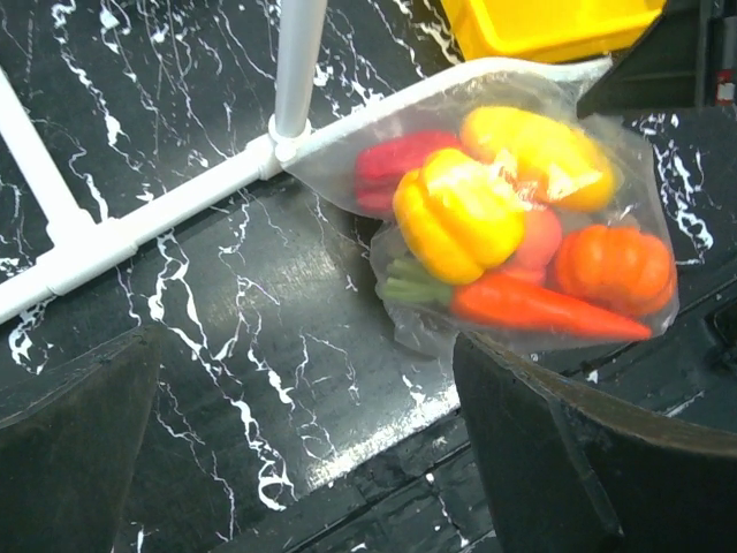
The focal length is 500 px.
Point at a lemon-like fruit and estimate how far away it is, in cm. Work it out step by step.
Location: (538, 152)
Opposite edges: (478, 107), (610, 201)
Span in the image = sqrt((610 - 478)^2 + (201 - 107)^2) = 162 px
Actual span: about 11.5 cm
Depth = focal length * actual span / span in the image = 500 * 11.5 / 162 = 35.5 cm
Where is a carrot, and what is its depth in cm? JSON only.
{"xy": [534, 308], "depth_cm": 35.2}
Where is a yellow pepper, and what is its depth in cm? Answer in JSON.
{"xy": [461, 213], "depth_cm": 31.4}
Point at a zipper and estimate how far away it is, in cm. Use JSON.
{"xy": [432, 90], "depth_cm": 35.4}
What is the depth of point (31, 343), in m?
0.385
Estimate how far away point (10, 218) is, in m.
0.403
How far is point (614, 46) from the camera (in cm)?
47.3
